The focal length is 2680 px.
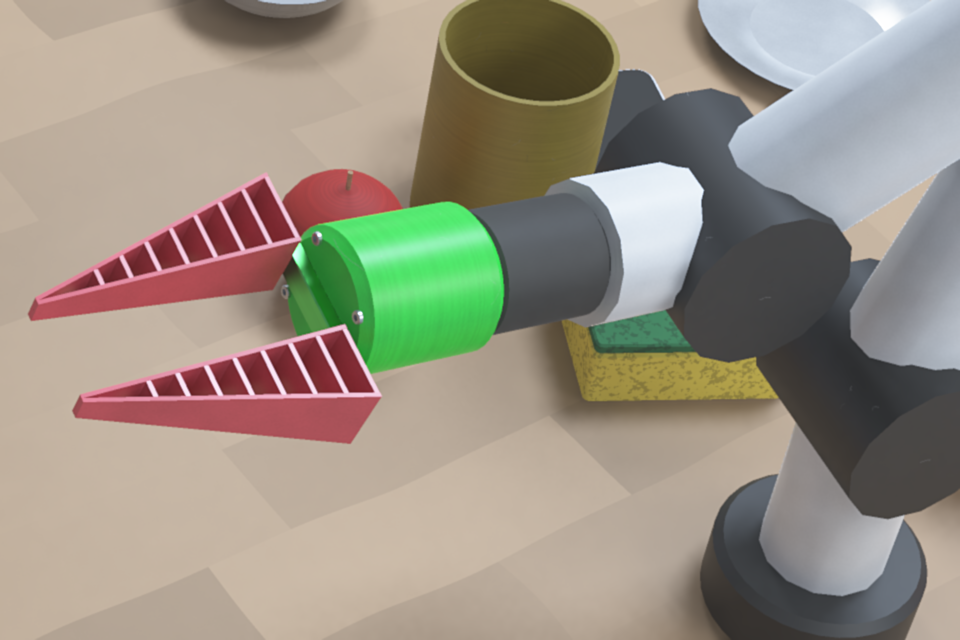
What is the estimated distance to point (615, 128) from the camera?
1405mm

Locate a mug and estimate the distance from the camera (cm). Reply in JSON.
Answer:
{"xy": [502, 131], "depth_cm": 126.3}

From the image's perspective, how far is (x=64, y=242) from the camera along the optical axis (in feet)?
4.231

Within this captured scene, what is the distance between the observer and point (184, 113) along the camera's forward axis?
1374 millimetres

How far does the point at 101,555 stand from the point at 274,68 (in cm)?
35.5

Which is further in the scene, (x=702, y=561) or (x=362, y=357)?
(x=702, y=561)

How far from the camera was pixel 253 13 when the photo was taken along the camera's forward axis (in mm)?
1431

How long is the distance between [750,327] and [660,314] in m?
0.228

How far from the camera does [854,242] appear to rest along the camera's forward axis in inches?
54.33

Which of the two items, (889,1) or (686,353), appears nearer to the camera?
(686,353)

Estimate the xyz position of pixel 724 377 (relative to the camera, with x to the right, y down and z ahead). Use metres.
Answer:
(0.116, 0.027, 1.267)

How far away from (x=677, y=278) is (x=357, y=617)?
0.783 ft

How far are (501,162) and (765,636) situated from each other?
27.0 cm

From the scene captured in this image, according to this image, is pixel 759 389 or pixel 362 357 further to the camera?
pixel 759 389

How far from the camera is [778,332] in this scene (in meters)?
1.042

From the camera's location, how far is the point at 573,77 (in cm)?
133.2

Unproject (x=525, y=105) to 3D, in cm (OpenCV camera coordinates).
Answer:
(2.1, -10.0, 125.1)

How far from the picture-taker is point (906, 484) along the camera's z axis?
1.088 m
